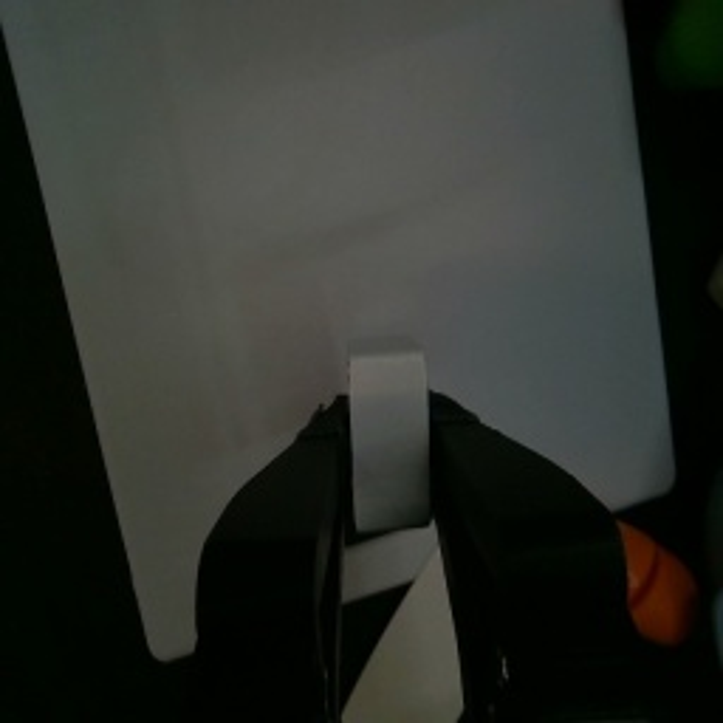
How far is point [348, 639] from where the picture was taken (cm)? Leave out the unit.
Answer:
23.6
How far away does point [187, 648] sit from the point where this was shot (cm)? Leave out the unit.
Answer:
21.8
How far away from the viewer does point [450, 656] sit (cm)? Leave out the unit.
Answer:
24.3
Distance between point [187, 648] and point [450, 656] please
Report lengths in cm. Leave out the unit.
Answer:
13.8
